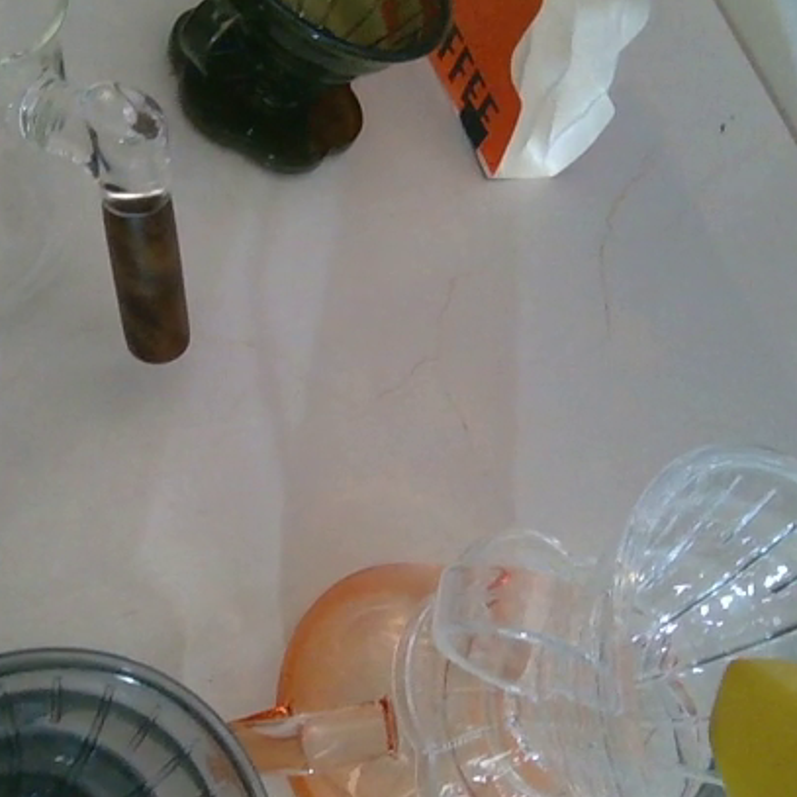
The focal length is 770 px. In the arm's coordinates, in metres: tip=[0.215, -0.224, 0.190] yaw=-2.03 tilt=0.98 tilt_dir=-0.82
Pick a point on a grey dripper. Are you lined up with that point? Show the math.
Grey dripper: pixel (93, 786)
Going straight down, the gripper lands at: (118, 738)
Offset right in the picture: about 0.000 m
Offset up in the picture: about -0.010 m
Picture right, in the arm's axes = (cos(yaw), sin(yaw)) = (cos(-2.03), sin(-2.03)) = (-0.443, -0.896)
Picture up, in the arm's axes = (-sin(yaw), cos(yaw)) = (0.896, -0.443)
Move = offset right * picture right + offset up * picture up = 0.000 * (-0.443, -0.896) + (-0.010) * (0.896, -0.443) = (-0.009, 0.004) m
New position = tip + move = (0.215, -0.224) + (-0.009, 0.004) = (0.206, -0.220) m
Length of the move = sqrt((-0.009)^2 + 0.004^2) = 0.010 m
Lined up (within 0.02 m)? 0.010 < 0.02, so yes
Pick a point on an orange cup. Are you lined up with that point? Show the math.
Orange cup: pixel (357, 666)
Going straight down, the gripper lands at: (118, 738)
Offset right in the picture: about 0.099 m
Offset up in the picture: about 0.028 m
Picture right, in the arm's axes = (cos(yaw), sin(yaw)) = (cos(-2.03), sin(-2.03)) = (-0.443, -0.896)
Picture up, in the arm's axes = (-sin(yaw), cos(yaw)) = (0.896, -0.443)
Move = offset right * picture right + offset up * picture up = 0.099 * (-0.443, -0.896) + 0.028 * (0.896, -0.443) = (-0.019, -0.101) m
New position = tip + move = (0.215, -0.224) + (-0.019, -0.101) = (0.196, -0.325) m
Length of the move = sqrt((-0.019)^2 + (-0.101)^2) = 0.103 m
Lined up (within 0.02 m)? 0.103 >= 0.02, so no
